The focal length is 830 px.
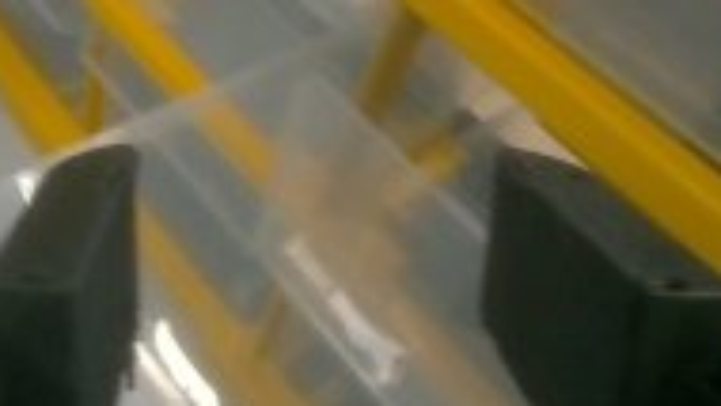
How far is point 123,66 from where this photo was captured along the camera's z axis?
29.0 cm

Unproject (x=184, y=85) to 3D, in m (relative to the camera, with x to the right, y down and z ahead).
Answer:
(-0.059, -0.039, 0.268)

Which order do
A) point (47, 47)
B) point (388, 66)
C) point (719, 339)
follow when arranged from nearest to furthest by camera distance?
point (719, 339) → point (388, 66) → point (47, 47)

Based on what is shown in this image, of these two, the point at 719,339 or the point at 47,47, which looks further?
the point at 47,47

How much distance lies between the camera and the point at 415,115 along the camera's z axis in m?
0.21

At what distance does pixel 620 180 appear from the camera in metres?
0.17

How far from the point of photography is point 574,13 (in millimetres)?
167

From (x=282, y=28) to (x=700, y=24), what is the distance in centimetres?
11.6

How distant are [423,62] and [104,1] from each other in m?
0.14

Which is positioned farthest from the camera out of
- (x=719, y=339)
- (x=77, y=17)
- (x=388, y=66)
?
(x=77, y=17)

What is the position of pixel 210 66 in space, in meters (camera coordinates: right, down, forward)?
(-0.050, -0.045, 0.266)

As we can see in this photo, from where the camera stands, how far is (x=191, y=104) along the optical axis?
6.31 inches

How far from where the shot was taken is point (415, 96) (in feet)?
0.68

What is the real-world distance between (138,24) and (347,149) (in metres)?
0.14

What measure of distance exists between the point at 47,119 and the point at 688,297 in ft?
1.10

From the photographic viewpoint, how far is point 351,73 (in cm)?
20.1

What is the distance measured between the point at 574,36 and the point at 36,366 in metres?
0.13

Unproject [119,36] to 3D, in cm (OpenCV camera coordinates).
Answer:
(-8.6, -6.0, 28.3)

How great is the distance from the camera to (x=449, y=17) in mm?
178

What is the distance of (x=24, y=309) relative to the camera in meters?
0.07

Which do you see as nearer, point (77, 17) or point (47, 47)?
point (77, 17)
